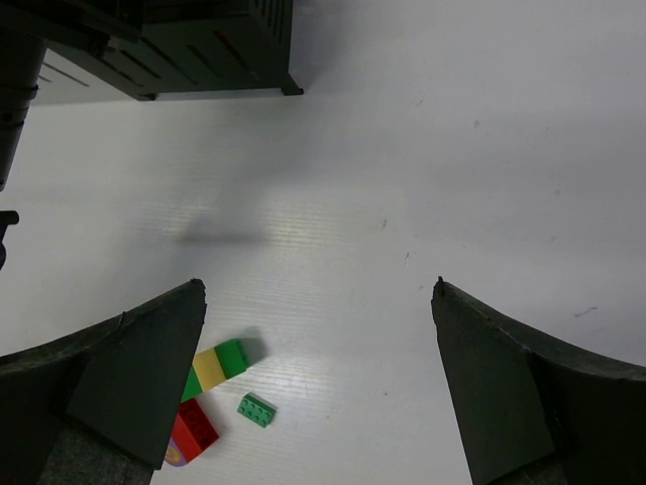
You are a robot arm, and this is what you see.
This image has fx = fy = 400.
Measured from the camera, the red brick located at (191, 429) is 14 in away.
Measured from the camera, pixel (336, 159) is 15 in away.
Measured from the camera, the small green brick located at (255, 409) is 15 in away.
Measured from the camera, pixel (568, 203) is 13 in away.
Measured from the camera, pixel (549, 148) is 13 in away.
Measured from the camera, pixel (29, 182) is 18 in away.
